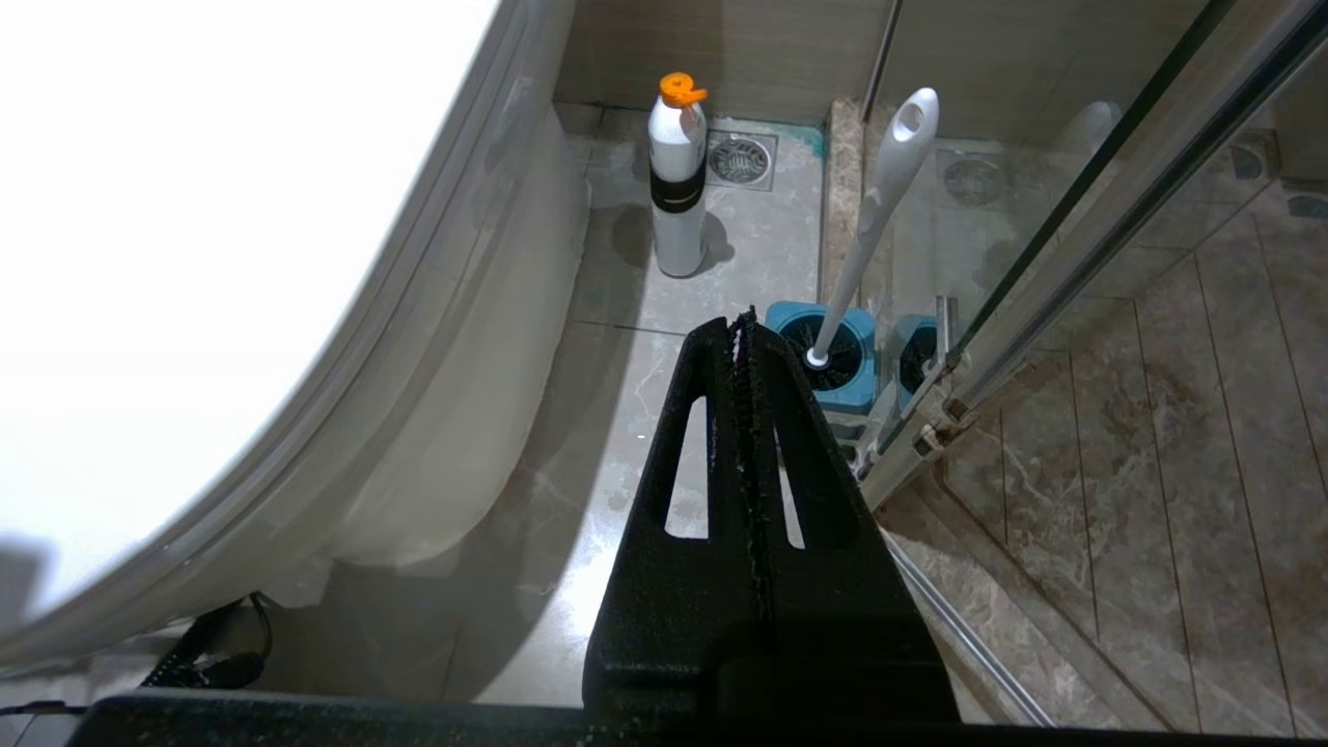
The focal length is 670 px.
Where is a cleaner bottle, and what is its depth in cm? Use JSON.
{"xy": [675, 115], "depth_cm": 61.3}
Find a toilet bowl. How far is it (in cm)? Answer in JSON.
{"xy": [293, 190], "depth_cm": 35.8}
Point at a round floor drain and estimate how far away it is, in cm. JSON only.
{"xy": [740, 159], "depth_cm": 89.2}
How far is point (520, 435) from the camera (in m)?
0.731
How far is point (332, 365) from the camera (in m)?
0.320
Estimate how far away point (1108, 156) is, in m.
0.247
